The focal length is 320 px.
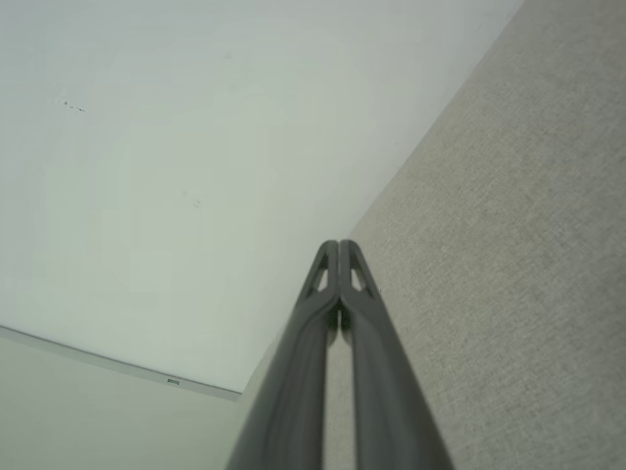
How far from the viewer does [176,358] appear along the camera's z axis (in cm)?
100.8

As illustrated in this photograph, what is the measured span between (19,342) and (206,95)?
0.911 m

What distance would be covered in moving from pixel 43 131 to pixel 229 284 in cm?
47.9

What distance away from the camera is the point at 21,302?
36.07 inches

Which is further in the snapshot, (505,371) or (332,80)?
(332,80)

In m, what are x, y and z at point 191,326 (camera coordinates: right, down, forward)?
(-0.336, 0.254, 0.908)

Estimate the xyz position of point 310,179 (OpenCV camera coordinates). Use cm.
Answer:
(-0.6, -10.9, 62.3)

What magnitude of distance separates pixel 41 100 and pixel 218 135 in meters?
0.326

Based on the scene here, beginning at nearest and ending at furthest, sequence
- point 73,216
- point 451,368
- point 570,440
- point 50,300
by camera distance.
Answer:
point 570,440 → point 451,368 → point 73,216 → point 50,300

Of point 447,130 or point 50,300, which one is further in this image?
point 50,300

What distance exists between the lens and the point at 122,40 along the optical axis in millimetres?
517

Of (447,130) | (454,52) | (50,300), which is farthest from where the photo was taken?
(50,300)

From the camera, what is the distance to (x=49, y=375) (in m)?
0.937

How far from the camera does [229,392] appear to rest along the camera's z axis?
1110mm

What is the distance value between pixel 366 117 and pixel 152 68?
0.364 meters

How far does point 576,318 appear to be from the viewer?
0.137 meters

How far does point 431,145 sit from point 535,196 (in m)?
0.172

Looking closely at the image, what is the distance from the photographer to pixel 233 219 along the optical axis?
2.262 ft

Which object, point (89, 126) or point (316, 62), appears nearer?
point (316, 62)

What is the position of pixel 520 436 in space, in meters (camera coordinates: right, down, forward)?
(0.098, 0.095, 0.141)

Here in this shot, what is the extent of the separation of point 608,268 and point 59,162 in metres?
0.838

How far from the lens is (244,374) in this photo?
104.4 cm

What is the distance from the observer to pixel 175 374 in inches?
41.86
